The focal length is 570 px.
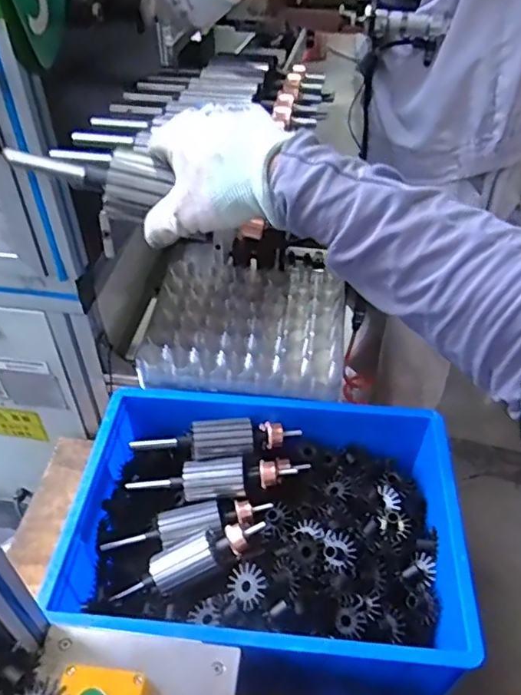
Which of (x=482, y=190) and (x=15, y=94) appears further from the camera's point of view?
(x=482, y=190)

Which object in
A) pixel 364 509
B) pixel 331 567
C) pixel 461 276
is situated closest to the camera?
pixel 461 276

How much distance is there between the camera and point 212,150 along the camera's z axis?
1.279 ft

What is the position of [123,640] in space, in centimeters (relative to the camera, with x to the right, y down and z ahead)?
(-13.7, 29.5, 54.6)

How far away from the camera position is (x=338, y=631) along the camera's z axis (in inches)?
25.27

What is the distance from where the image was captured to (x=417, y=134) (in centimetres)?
81.6

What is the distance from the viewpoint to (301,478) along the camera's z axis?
787mm

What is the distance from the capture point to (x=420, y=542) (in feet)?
2.374

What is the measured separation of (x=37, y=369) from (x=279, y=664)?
22.31 inches

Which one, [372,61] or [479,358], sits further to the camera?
[372,61]

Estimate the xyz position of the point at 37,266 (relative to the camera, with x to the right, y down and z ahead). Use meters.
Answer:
(-0.292, -0.104, 0.752)

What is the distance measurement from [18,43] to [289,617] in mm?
666

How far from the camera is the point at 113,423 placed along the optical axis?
31.34 inches

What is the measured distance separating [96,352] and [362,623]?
526mm

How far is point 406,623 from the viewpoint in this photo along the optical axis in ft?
2.157

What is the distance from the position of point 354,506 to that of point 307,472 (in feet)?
0.264

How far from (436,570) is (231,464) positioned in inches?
11.63

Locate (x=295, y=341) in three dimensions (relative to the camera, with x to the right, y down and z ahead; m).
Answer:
(0.052, -0.008, 0.863)

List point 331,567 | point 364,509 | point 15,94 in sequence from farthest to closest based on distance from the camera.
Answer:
point 364,509, point 331,567, point 15,94

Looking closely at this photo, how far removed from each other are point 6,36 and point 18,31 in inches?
0.51

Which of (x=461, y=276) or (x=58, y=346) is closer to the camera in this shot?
(x=461, y=276)

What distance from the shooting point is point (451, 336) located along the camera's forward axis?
1.250 feet

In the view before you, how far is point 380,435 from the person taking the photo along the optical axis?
2.725ft
